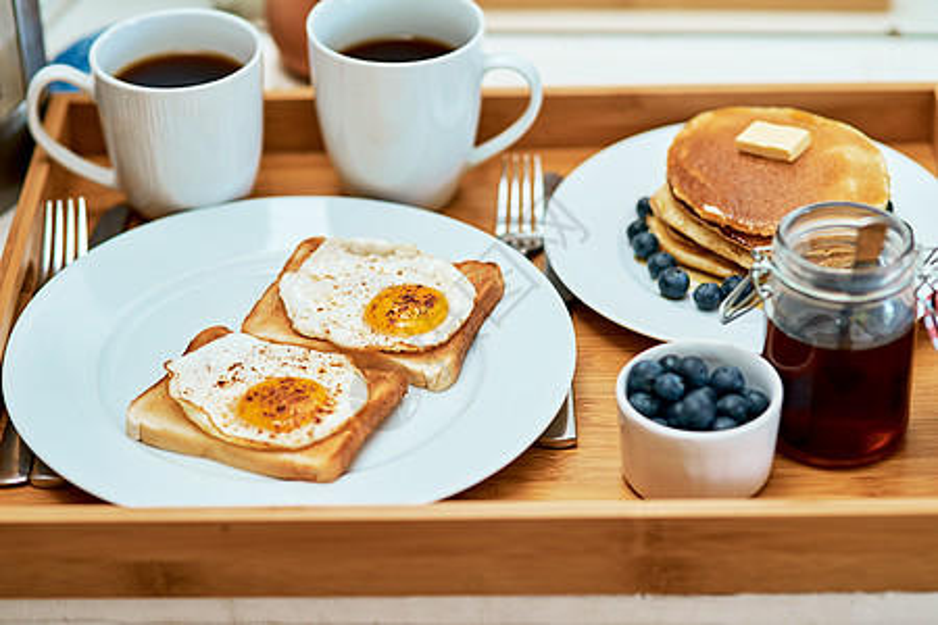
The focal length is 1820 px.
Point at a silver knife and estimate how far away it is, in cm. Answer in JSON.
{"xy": [96, 238], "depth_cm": 92.1}
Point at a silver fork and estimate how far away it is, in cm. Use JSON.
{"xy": [530, 242], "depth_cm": 91.1}
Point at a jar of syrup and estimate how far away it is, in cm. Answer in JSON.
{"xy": [838, 330], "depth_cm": 75.2}
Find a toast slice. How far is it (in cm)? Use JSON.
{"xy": [272, 463], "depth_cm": 76.9}
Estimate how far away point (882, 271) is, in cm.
73.7
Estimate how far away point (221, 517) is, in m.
0.728
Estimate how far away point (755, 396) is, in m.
0.756
